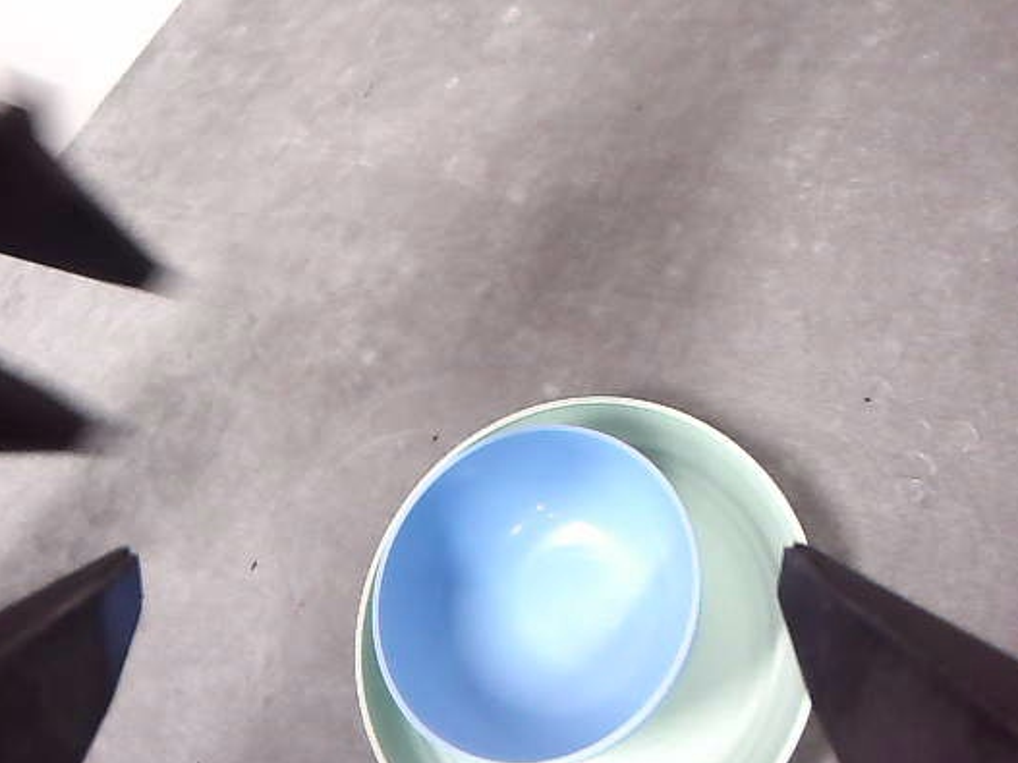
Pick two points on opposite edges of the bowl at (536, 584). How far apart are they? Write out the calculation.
True size: about 13.3 cm
Edge pixels: (537, 427), (537, 762)
Apparent size = 762 - 427 = 335 px
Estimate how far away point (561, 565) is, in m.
0.398
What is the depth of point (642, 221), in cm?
48.7
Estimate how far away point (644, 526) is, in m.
0.388
